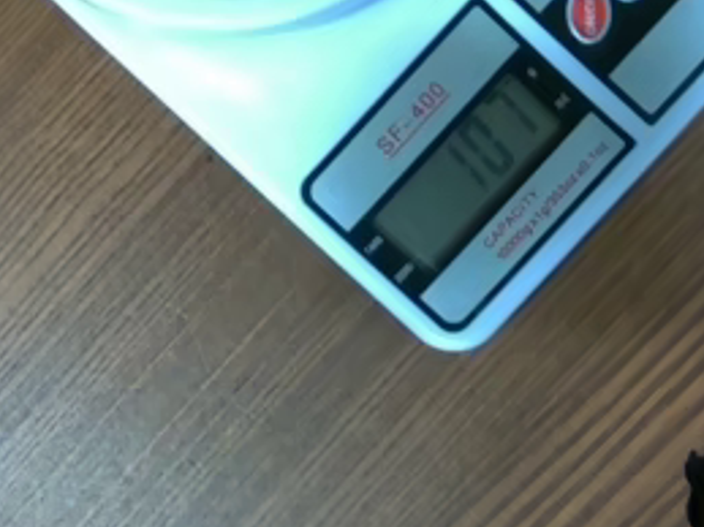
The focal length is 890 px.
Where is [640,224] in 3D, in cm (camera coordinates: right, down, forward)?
(7.7, -1.1, 24.2)

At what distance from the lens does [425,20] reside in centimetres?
21.9

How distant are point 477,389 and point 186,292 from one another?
3.32 inches

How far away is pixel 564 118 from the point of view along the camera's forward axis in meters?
0.224

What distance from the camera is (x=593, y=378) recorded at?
0.244m

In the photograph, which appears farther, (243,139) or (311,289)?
(311,289)

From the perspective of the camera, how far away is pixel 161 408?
0.249 metres

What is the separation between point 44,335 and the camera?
0.250 meters

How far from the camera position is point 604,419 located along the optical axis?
9.64 inches

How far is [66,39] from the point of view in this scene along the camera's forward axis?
247 millimetres

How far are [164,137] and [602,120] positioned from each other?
0.118 m

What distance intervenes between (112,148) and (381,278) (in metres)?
0.087

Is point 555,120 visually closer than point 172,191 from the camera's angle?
Yes

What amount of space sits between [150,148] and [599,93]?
122 millimetres

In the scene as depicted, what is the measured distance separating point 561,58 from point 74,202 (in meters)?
0.139

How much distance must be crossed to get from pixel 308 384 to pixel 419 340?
33mm

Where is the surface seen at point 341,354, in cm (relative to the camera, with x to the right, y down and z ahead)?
(-0.3, 2.5, 24.7)

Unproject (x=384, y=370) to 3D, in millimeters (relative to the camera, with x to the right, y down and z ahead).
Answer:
(8, 29, 247)

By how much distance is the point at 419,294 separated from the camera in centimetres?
22.7

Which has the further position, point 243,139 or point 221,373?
point 221,373

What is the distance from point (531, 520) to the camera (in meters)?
0.247
